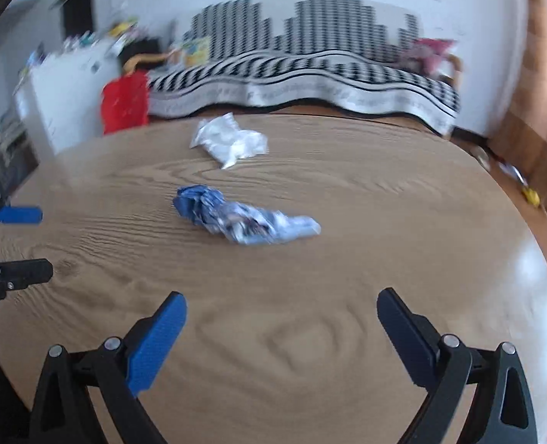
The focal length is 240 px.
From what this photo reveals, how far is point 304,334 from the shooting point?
0.14 metres

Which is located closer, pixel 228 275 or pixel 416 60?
pixel 228 275

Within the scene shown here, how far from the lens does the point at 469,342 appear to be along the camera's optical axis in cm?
11.4

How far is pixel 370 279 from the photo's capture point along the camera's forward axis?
167mm

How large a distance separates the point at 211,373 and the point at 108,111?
1306 millimetres

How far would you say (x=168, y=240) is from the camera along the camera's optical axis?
0.683 feet

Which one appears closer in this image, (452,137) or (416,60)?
(416,60)

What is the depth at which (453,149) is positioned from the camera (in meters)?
0.33

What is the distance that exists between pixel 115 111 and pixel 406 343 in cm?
134.7

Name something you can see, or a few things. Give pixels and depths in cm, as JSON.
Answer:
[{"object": "blue wrapper", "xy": [243, 218], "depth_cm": 18.5}, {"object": "table", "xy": [320, 341], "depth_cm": 13.7}, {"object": "white bag", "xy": [230, 142], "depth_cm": 29.9}]

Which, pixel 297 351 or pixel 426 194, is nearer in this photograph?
pixel 297 351

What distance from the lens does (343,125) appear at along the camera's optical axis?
0.38 m

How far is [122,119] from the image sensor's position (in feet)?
3.03

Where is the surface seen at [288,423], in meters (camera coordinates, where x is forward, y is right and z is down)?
(0.100, 0.007, 0.118)

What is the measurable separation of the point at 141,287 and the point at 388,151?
356 millimetres

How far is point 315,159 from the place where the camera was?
0.963 feet

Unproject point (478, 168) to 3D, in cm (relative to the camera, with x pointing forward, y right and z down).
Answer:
(28.4, 35.4, -9.7)
